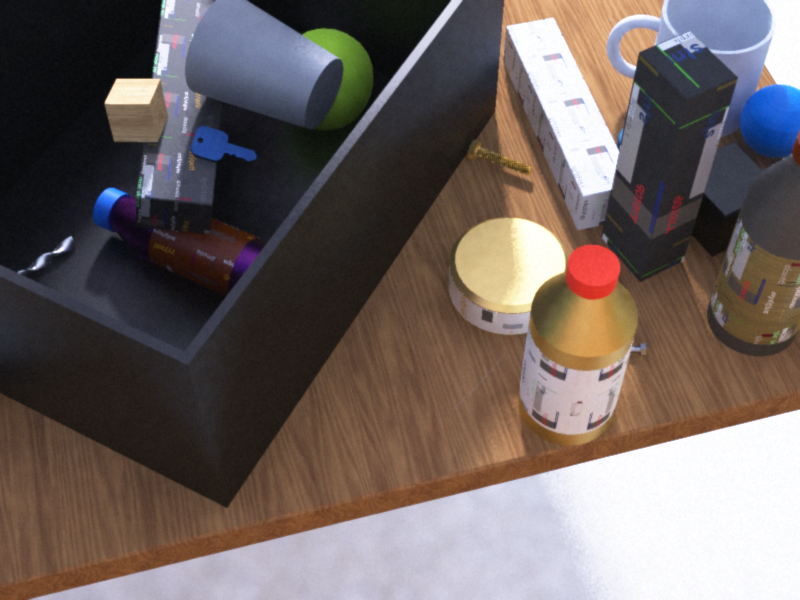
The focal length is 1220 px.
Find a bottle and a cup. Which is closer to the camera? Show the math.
Bottle: pixel (577, 349), depth: about 71.8 cm
Cup: pixel (261, 65), depth: about 80.3 cm
Depths: 71.8 < 80.3
Answer: bottle
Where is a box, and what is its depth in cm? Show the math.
Position in the image: (666, 153)
Opposite edges: (620, 143), (709, 169)
Apparent span = sqrt((709 - 620)^2 + (169 - 143)^2) = 93 px
Actual span: about 6.1 cm
Depth = focal length * actual span / apparent span = 1220 * 6.1 / 93 = 80.0 cm
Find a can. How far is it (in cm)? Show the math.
Position in the image: (502, 272)
Opposite edges: (469, 322), (532, 222)
Apparent span = sqrt((532 - 469)^2 + (322 - 222)^2) = 118 px
Actual span: about 8.7 cm
Depth = focal length * actual span / apparent span = 1220 * 8.7 / 118 = 89.9 cm
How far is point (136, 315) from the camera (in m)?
0.866
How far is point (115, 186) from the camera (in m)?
0.938
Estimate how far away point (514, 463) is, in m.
0.802
